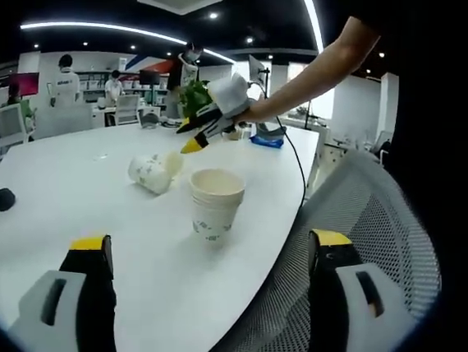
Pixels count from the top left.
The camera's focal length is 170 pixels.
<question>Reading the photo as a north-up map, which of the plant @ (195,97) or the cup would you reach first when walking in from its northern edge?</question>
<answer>the plant</answer>
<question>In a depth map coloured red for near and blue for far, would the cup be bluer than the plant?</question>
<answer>no</answer>
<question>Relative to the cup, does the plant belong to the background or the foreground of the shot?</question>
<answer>the background</answer>
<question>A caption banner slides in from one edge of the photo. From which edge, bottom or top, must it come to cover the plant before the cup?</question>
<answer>top</answer>
